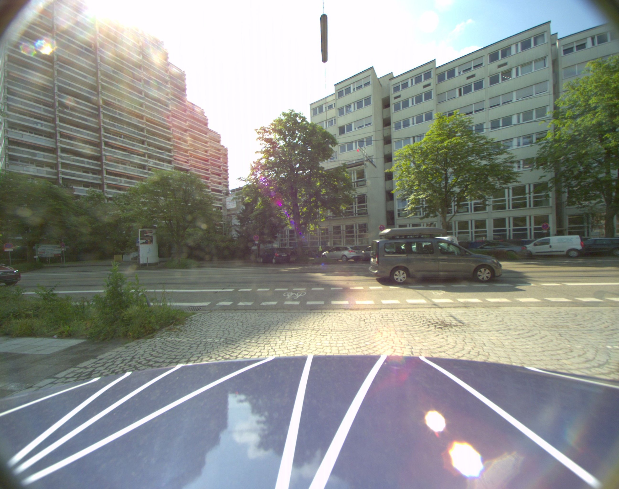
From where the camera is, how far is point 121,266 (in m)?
24.9

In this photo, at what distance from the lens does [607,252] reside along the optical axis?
17.7 metres

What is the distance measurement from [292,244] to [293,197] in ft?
52.8

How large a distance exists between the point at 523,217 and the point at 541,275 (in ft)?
83.7

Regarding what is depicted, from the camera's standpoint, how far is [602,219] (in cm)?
2297

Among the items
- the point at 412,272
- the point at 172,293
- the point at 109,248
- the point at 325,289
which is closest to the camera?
the point at 412,272

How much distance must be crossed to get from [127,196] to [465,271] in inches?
1932

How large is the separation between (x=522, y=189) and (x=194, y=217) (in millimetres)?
40095

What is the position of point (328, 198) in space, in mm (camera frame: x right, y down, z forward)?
(1660, -4477, 19936)

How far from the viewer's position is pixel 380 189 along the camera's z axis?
2951cm

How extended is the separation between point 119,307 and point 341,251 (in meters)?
16.2

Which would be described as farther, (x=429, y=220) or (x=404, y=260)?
(x=429, y=220)

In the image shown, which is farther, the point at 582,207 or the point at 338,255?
the point at 582,207

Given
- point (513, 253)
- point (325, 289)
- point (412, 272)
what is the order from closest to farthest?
point (412, 272)
point (325, 289)
point (513, 253)

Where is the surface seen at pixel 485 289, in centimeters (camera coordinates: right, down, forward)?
(568, 137, 705)

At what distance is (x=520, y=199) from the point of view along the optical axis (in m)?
28.7

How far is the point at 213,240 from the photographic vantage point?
2979cm

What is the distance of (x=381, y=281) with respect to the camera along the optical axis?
7.52m

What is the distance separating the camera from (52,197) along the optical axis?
27.3 m

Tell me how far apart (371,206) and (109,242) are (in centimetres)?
4332

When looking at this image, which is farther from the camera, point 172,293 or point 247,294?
point 172,293

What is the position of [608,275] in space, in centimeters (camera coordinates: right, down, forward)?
(1139, 108, 833)

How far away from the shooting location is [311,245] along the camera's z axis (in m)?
31.8
